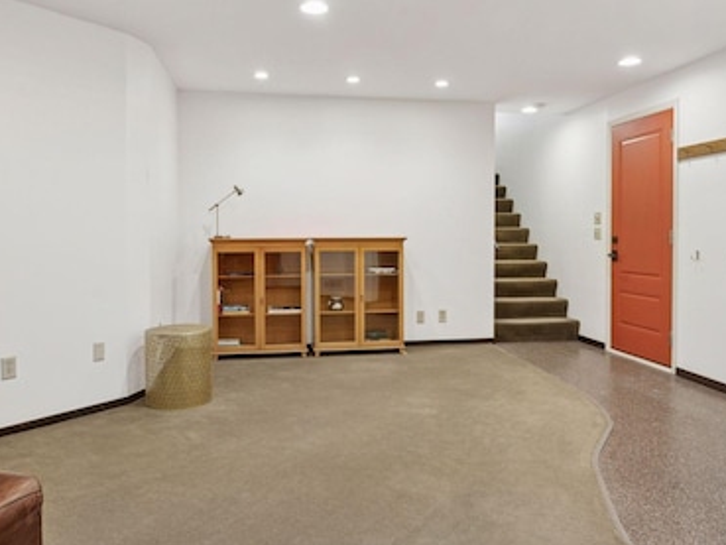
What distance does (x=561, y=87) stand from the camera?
5184 mm

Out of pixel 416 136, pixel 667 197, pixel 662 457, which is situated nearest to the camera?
pixel 662 457

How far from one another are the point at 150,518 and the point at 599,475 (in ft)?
6.96

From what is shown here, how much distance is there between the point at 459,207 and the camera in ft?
19.3

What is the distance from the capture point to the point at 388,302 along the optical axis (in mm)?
5629

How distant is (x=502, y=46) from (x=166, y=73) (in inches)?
110

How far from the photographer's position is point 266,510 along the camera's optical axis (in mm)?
2434

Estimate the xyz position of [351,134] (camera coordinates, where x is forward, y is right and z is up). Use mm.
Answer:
(5599, -130, 1469)

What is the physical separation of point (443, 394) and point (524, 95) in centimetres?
324

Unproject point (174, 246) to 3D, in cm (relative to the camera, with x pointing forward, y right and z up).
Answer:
(495, -176, 25)

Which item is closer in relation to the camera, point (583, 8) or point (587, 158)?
point (583, 8)

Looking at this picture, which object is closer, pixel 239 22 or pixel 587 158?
pixel 239 22

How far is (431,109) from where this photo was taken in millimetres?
5752

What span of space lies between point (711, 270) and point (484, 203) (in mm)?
2269

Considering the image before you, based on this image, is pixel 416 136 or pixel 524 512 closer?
pixel 524 512

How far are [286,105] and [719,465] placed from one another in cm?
453

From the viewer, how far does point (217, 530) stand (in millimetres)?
2272

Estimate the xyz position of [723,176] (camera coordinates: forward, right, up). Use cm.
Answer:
(412, 270, 74)

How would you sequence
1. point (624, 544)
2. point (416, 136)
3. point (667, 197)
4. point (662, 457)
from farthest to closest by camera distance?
point (416, 136)
point (667, 197)
point (662, 457)
point (624, 544)

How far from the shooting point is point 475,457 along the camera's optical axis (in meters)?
3.02

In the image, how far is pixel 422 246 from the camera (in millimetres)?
5831

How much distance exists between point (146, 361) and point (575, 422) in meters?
2.90

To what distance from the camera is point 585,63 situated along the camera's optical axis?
14.5ft
